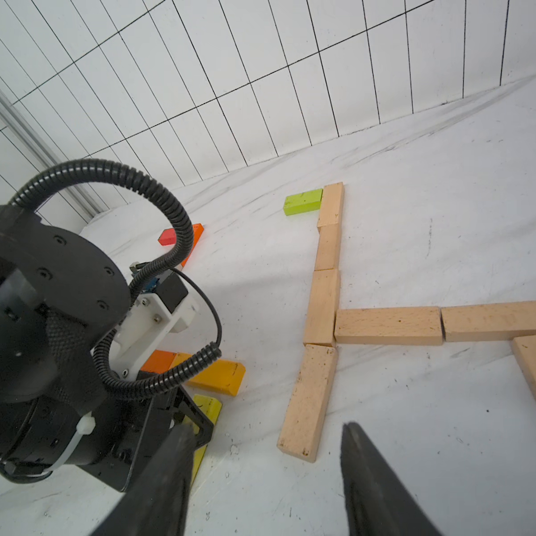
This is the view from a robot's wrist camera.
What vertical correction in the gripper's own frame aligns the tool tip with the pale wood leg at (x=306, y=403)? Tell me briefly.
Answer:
It's 4.8 inches down.
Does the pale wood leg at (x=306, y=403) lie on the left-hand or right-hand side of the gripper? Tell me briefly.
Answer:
It's right for the pale wood leg at (x=306, y=403).
